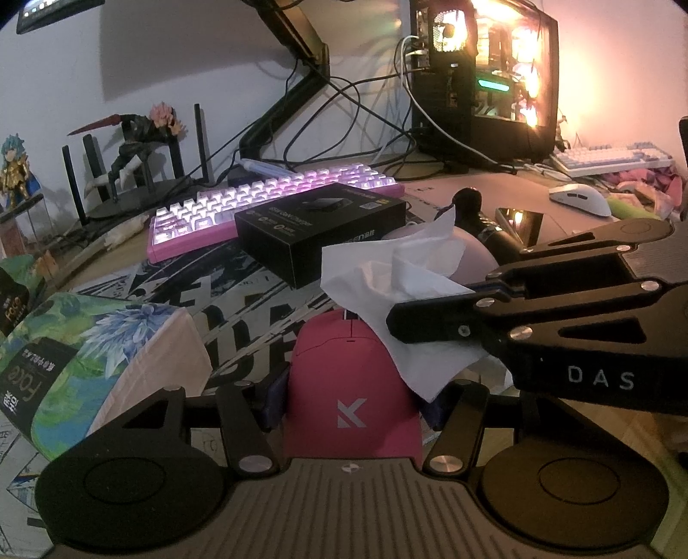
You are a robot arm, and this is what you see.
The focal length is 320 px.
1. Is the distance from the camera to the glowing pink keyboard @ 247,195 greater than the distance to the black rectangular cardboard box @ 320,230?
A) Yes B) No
A
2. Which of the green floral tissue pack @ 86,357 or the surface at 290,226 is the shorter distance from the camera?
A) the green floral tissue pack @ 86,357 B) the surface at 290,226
A
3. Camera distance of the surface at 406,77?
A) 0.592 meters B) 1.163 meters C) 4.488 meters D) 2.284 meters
A
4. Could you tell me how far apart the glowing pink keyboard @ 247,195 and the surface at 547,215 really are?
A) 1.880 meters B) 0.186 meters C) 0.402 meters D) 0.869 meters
C
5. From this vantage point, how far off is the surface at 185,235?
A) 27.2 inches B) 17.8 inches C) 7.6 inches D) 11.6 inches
D
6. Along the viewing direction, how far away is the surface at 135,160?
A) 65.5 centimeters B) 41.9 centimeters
B
